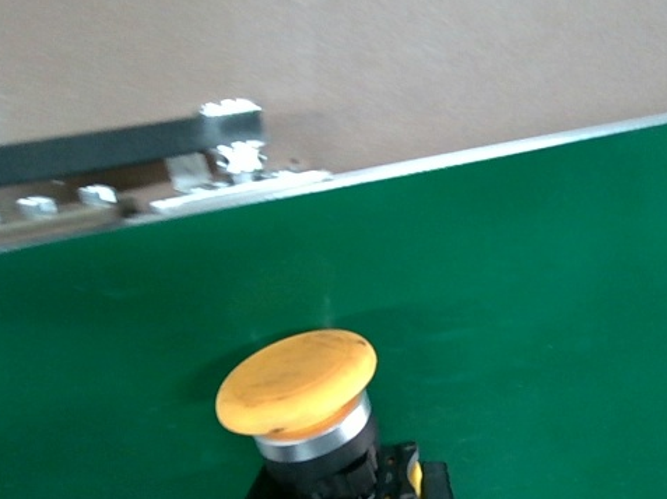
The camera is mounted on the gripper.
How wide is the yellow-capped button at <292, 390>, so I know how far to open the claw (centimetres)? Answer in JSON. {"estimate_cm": 4.0}
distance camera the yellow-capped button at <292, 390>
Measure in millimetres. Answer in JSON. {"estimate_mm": 127}
